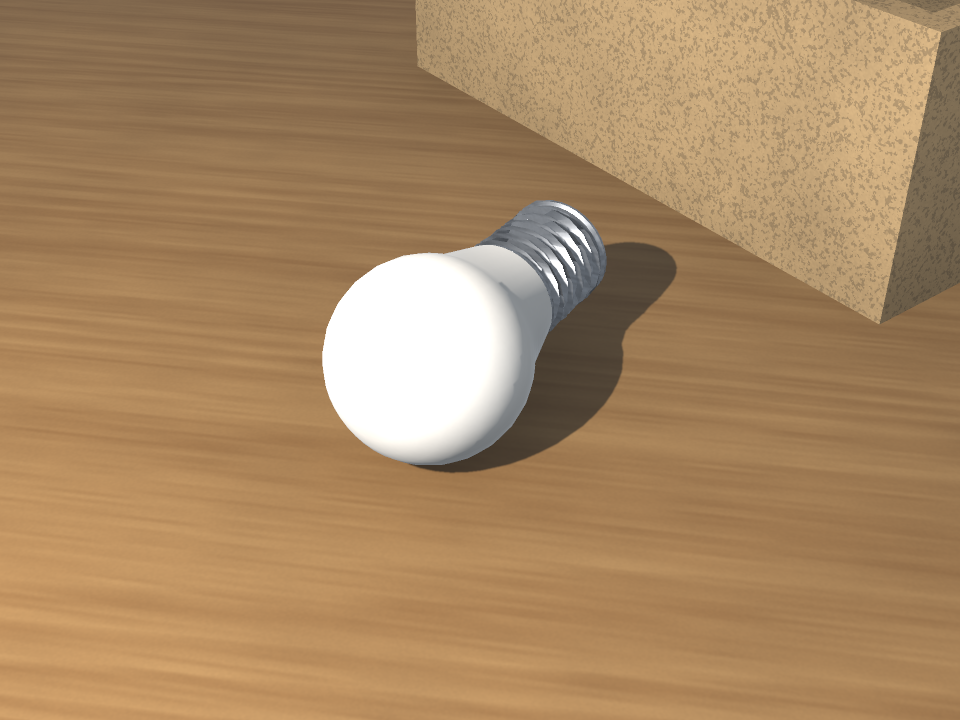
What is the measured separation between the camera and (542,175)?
38.5 centimetres

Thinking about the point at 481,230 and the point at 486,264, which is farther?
the point at 481,230

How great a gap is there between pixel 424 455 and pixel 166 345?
3.42 inches

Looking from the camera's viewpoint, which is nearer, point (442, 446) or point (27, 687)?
point (27, 687)

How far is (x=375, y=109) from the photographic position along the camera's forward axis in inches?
16.63

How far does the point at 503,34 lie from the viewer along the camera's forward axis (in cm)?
40.4

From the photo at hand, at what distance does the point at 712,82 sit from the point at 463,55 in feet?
0.372

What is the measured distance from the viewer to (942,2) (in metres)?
0.490

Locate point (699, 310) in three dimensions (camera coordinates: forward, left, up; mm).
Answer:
(326, -55, 12)

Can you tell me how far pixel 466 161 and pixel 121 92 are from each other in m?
0.126

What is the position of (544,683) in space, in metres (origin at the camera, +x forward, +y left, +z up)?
(0.230, -0.011, -0.057)

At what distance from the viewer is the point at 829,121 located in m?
0.310

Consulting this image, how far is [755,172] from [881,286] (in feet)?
0.149

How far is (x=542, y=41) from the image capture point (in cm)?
38.9

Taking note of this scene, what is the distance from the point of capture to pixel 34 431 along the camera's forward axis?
0.944ft

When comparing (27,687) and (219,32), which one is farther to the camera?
(219,32)

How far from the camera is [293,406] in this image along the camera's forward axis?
29.5 cm
